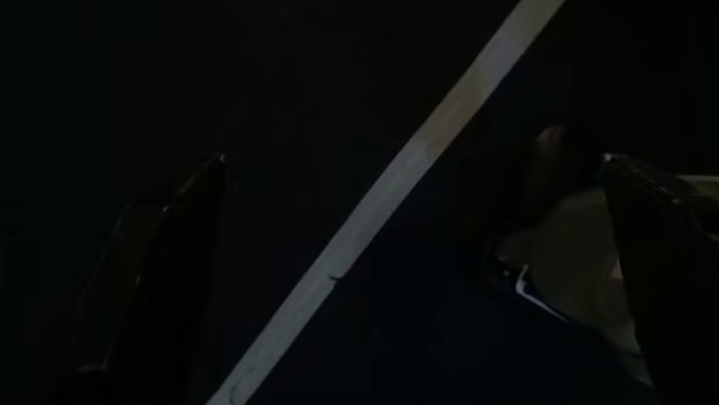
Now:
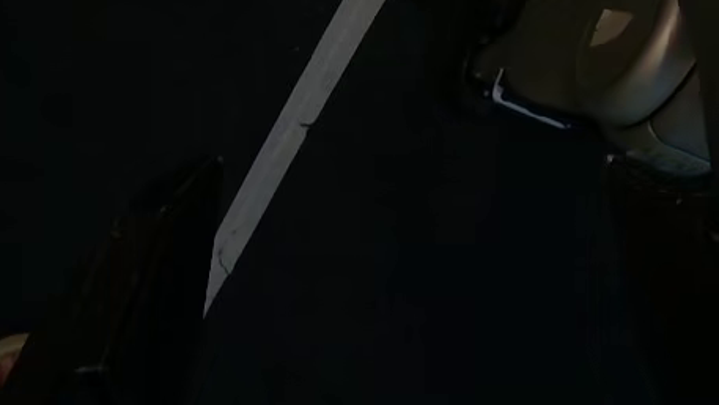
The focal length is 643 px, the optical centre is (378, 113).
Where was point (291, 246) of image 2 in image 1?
[301, 394]
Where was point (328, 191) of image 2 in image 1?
[344, 345]
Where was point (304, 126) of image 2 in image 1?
[332, 279]
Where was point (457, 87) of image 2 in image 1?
[477, 264]
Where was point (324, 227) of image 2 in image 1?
[335, 380]
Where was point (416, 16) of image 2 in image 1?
[447, 195]
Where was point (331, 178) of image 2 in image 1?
[348, 333]
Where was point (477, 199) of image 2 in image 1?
[484, 374]
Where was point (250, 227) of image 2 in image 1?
[266, 370]
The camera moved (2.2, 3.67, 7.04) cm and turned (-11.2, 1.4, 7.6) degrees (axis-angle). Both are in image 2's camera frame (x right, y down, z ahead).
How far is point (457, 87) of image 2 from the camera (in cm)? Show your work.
Same point in image 1: (477, 264)
Lens distortion: small
Without the rotation = (477, 264) rotated by (11.2, -1.4, -7.6) degrees = (469, 123)
Shift in y = 123 - 87 = 36 px
Pixels from centre = 123 - 113 = 10 px
Depth = (focal length * move down - pixels from centre * move ahead) / shift = (643 * 3.67 - 10 * 7.04) / 36 = (2359.81 - 70.4) / 36 = 2289.41 / 36 = 63.6 cm
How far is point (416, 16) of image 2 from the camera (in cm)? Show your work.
Same point in image 1: (447, 195)
Lens distortion: small
Without the rotation = (447, 195) rotated by (11.2, -1.4, -7.6) degrees = (433, 60)
Shift in y = 60 - 16 = 44 px
Pixels from centre = 60 - 113 = -53 px
Depth = (focal length * move down - pixels from centre * move ahead) / shift = (643 * 3.67 - (-53) * 7.04) / 44 = (2359.81 - (-373.12)) / 44 = 2732.93 / 44 = 62.1 cm
